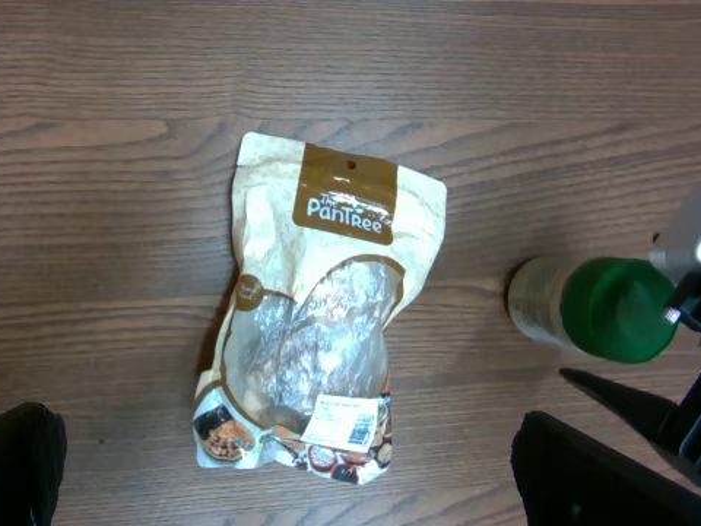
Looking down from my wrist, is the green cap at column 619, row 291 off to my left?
no
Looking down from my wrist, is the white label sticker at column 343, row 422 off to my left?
no
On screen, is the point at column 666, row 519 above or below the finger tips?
below
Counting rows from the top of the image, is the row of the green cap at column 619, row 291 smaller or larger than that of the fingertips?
smaller
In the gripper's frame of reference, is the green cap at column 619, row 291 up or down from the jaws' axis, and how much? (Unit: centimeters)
down: 6.5 cm
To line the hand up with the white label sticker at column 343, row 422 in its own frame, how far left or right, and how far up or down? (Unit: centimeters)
right: 3.8 cm, down: 16.0 cm
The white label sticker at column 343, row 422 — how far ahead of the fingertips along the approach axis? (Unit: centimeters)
16.5 cm
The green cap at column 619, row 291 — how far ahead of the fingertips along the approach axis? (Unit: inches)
6.8 in
